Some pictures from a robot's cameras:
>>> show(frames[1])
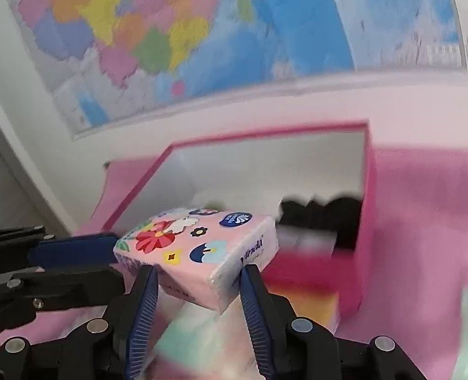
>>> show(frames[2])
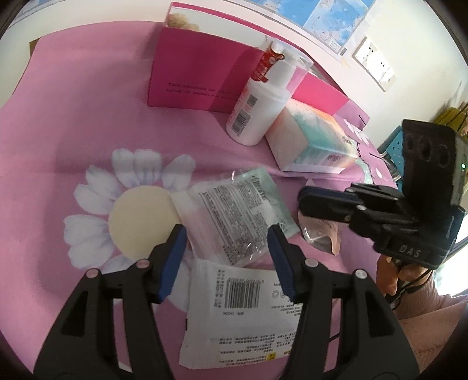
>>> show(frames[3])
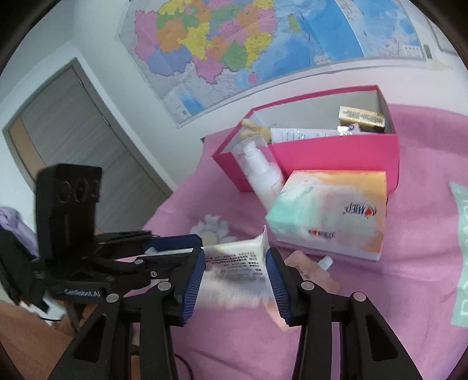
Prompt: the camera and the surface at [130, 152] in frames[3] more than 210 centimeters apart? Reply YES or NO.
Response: NO

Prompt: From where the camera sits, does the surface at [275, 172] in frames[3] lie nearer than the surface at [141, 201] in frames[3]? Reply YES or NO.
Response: YES

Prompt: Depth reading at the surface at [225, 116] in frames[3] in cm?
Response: 53.7 centimeters, roughly.

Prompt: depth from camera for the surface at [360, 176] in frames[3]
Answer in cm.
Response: Close to 15.7 centimeters.

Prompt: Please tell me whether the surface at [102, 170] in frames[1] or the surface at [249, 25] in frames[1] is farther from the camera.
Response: The surface at [102, 170] in frames[1] lies farther out.

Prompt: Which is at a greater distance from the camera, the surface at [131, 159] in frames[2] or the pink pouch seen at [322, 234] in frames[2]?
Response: The pink pouch seen at [322, 234] in frames[2] is more distant.

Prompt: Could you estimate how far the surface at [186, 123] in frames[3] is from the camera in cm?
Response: The depth is 69.6 centimeters.

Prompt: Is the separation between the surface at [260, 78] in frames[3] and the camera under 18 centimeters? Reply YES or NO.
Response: NO

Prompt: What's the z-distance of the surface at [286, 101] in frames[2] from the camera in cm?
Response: The surface at [286, 101] in frames[2] sits about 15.5 centimeters away.

